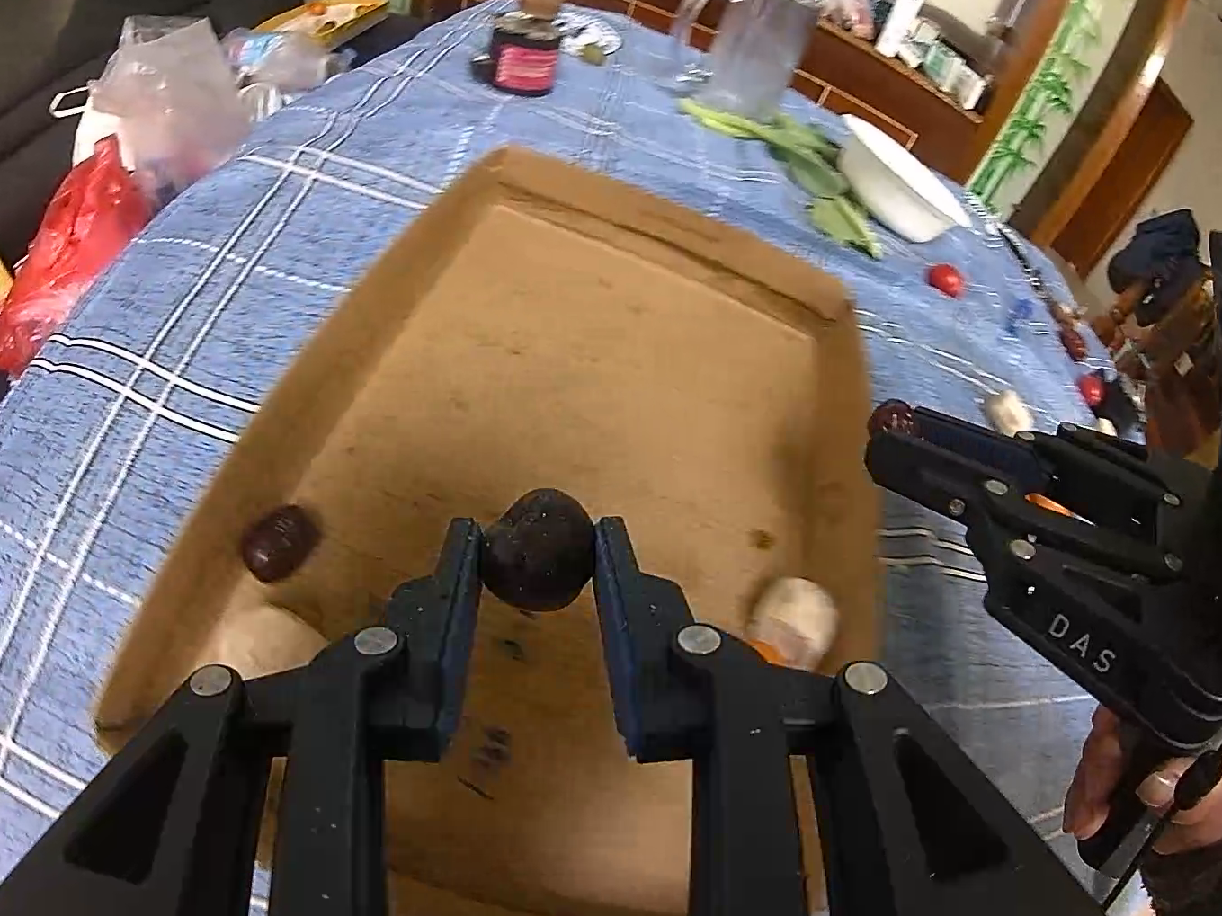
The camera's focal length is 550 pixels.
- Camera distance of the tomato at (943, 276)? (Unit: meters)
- Roughly 0.354 m.
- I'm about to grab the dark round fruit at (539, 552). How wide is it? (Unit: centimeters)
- 2.6 cm or so.
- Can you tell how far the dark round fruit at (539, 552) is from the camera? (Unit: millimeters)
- It's 110 mm away.
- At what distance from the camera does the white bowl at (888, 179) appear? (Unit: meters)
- The depth is 0.357 m.
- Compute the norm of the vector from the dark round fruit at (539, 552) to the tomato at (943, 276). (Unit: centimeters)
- My estimate is 42.7 cm.
